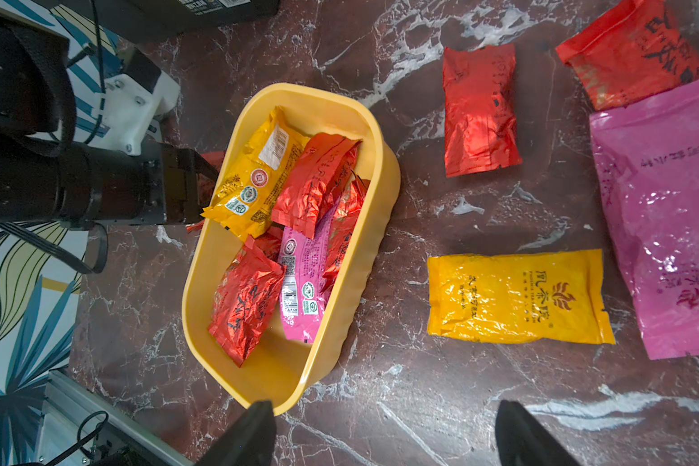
Query: Always grabbing the leftmost remaining item in view, which of the pink sachet @ (679, 220) or the lone red sachet @ (480, 112) gets picked second?
A: the pink sachet
B: the lone red sachet
Result: A
Query: If a spotlight crossed the photo starting at the left edge, would it light the lone red sachet @ (480, 112) after or before lighting the centre?
A: after
B: before
Result: A
Query: A guess about which side of the yellow sachet @ (517, 298) the pink sachet @ (679, 220) is on turned out correct. Which side was guessed, right or left?
A: left
B: right
Result: B
